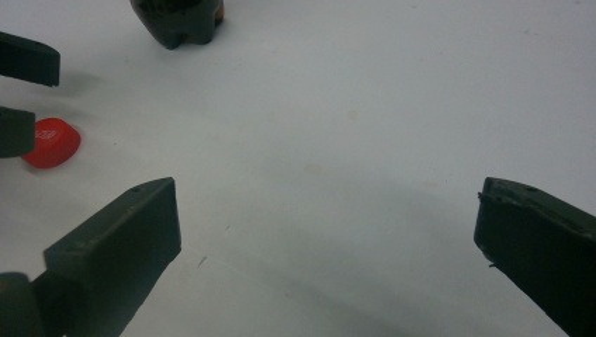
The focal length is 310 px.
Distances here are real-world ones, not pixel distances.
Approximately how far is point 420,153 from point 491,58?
0.098 m

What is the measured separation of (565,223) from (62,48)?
1.125 feet

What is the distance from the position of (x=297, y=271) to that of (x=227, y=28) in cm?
20.7

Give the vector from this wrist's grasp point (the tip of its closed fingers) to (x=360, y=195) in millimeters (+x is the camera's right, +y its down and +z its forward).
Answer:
(23, 7, 41)

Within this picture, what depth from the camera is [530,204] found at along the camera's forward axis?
0.230 feet

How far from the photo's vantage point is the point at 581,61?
7.55 inches

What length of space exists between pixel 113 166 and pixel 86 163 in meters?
0.019

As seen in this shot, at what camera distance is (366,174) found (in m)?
0.160

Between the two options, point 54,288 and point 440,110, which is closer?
point 54,288

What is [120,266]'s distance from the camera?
6.6cm

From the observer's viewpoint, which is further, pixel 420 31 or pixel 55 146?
pixel 420 31

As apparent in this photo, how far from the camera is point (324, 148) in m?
0.172

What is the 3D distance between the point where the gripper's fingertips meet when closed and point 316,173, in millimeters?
51

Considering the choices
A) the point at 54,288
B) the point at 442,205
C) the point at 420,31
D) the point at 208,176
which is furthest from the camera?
the point at 420,31

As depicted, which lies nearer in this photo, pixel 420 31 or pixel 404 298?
pixel 404 298

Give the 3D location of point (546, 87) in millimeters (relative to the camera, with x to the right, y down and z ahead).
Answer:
(149, -48, 182)

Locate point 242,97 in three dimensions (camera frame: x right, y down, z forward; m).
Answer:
(-0.036, -0.047, 0.202)

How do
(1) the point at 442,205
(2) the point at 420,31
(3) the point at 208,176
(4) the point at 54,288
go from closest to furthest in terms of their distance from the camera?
(4) the point at 54,288, (1) the point at 442,205, (3) the point at 208,176, (2) the point at 420,31

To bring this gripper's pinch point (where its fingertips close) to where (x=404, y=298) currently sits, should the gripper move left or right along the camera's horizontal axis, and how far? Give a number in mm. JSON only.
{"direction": "right", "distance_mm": 35}

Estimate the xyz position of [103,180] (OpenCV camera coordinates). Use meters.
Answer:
(-0.111, 0.007, 0.174)

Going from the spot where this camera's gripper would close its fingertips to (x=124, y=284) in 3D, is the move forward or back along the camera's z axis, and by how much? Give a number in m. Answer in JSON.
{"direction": "back", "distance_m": 0.045}

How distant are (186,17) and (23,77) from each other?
104mm

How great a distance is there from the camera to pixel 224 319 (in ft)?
0.419

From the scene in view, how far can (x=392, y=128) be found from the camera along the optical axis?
176 millimetres

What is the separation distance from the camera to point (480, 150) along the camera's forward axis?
16.2cm

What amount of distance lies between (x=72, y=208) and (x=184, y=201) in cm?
6.4

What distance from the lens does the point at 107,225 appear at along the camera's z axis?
64mm
